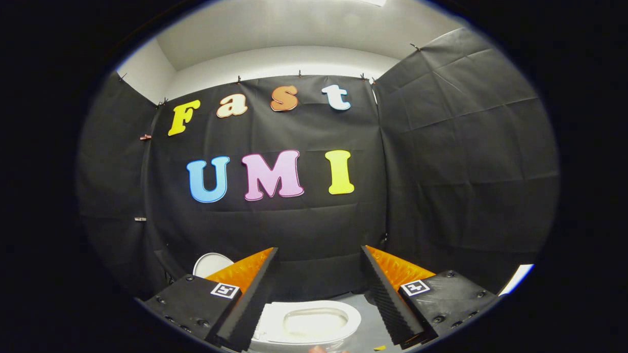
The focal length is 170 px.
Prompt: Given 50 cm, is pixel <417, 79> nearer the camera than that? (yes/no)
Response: no

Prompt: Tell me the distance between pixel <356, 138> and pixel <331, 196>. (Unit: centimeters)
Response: 47.9

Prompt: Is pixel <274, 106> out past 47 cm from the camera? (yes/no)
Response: yes

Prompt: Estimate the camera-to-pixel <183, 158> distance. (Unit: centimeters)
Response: 90.4

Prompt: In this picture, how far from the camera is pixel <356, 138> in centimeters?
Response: 107.9

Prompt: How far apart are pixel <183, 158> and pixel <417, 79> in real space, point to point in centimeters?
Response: 167.1

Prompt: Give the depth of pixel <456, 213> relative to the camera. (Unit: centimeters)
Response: 59.2

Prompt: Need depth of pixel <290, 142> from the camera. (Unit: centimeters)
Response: 102.0

